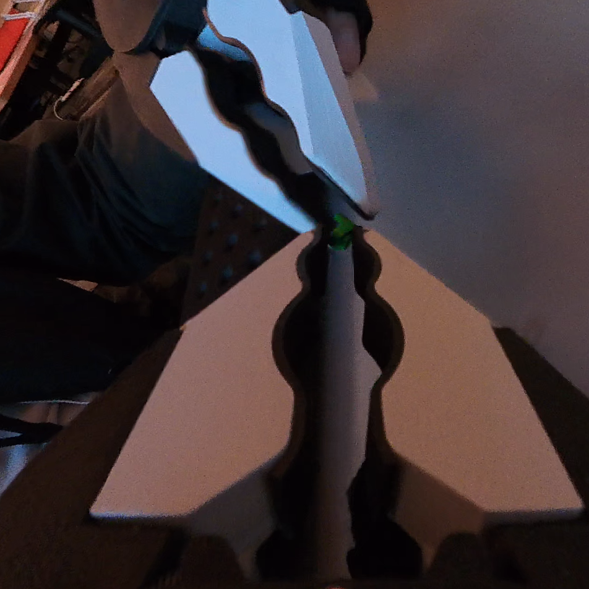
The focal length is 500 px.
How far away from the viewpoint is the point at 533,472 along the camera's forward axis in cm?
6.7

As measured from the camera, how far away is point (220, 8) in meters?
0.167

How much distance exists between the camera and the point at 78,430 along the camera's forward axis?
80 millimetres

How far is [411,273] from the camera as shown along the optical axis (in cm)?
10.9
